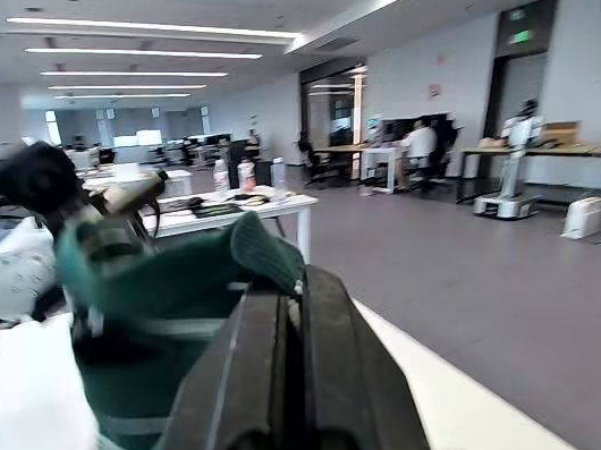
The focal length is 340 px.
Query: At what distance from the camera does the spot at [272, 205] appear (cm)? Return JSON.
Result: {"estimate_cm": 150.9}
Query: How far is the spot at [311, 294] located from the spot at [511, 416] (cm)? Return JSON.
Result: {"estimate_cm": 48.6}
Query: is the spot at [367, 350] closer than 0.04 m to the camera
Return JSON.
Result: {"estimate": false}
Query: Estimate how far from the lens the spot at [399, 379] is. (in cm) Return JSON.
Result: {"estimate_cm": 6.2}
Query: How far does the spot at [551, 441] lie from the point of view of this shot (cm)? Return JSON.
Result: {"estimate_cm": 38.4}
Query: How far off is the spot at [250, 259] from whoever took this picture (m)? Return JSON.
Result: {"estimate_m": 0.094}
